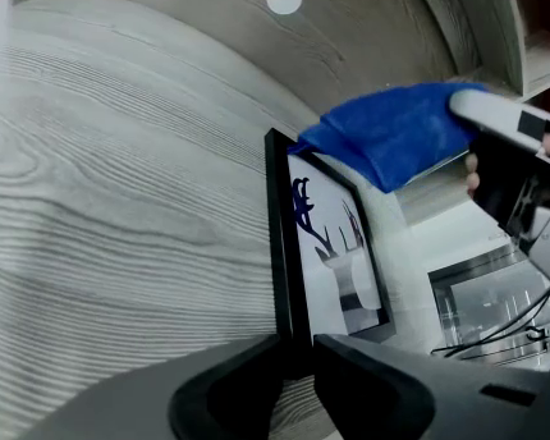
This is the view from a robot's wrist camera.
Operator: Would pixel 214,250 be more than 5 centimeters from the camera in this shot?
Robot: Yep.
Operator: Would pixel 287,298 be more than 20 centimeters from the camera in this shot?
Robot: Nope.
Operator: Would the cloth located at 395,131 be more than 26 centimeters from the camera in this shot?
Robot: Nope.
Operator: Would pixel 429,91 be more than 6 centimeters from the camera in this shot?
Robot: Yep.
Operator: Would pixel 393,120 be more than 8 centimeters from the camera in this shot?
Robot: Yep.
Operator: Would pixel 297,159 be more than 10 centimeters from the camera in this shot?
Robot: Yep.
